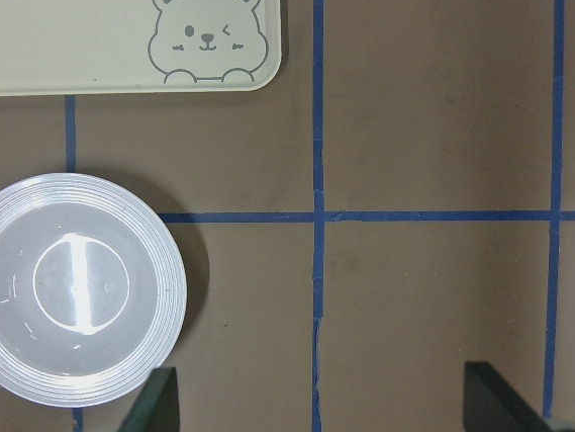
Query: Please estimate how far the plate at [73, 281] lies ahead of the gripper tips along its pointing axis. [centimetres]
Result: 30.5
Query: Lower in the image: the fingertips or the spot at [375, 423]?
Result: The spot at [375, 423]
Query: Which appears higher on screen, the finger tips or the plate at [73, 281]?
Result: The plate at [73, 281]
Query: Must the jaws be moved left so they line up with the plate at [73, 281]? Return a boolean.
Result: True
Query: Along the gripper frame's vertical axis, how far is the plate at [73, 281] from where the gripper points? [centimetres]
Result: 5.3 down
